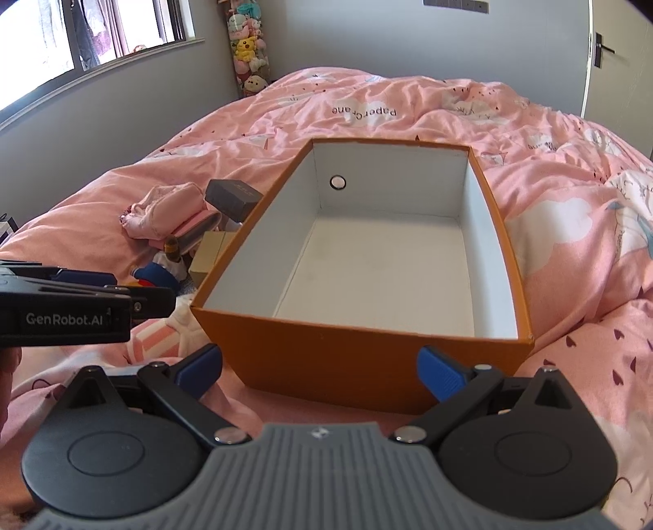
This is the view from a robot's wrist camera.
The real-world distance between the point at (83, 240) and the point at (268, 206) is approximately 25.3 centimetres.
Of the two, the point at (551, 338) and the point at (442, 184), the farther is the point at (442, 184).
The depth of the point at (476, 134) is 61.7 centimetres.
